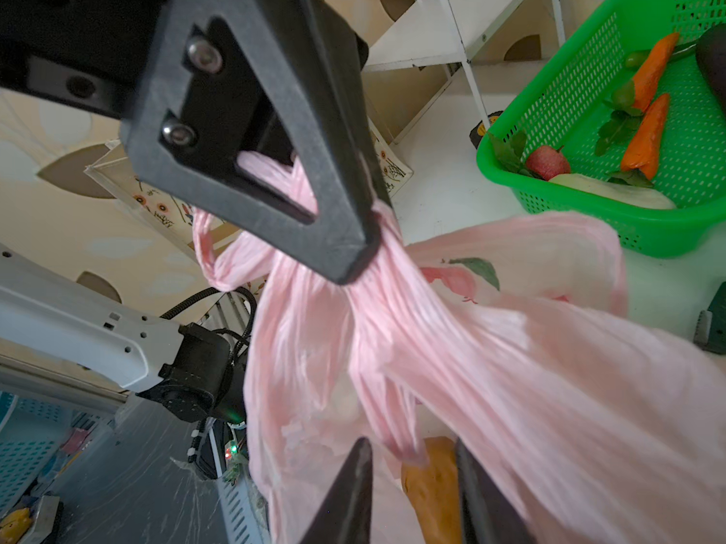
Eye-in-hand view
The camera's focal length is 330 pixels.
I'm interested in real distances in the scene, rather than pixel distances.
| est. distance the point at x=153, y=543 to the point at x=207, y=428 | 138 millimeters |
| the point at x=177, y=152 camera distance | 100 millimeters |
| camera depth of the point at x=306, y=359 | 104 millimeters |
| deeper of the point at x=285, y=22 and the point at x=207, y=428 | the point at x=207, y=428 |
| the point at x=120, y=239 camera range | 639 millimeters |
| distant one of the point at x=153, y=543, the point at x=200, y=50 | the point at x=153, y=543 |
